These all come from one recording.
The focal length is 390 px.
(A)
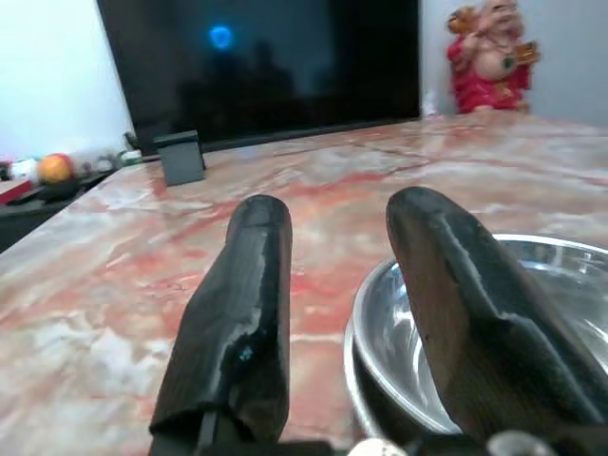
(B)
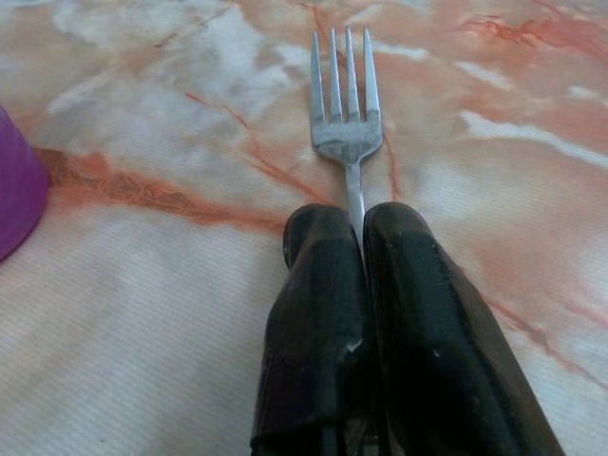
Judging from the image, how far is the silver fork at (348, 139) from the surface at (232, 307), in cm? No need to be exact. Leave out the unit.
7

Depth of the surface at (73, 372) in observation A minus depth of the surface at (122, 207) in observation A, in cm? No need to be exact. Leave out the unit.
-32

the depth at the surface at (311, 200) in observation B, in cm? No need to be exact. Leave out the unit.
11

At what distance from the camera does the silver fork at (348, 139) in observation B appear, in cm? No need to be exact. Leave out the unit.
13

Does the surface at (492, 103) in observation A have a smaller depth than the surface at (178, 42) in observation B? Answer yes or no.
no

